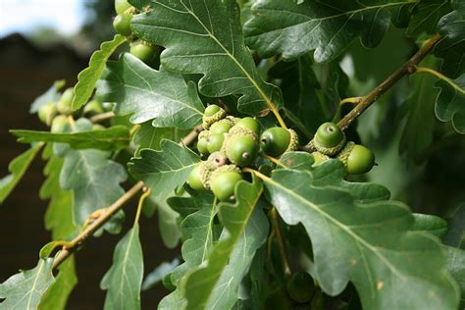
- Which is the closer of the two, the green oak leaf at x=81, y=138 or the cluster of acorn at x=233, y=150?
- The cluster of acorn.
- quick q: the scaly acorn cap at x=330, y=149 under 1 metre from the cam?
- Yep.
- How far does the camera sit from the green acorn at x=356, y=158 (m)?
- 0.457 metres.
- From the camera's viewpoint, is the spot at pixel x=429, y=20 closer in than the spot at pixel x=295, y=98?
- Yep.
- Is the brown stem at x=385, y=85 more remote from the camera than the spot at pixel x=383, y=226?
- Yep.
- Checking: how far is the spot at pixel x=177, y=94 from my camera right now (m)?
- 0.512 metres.
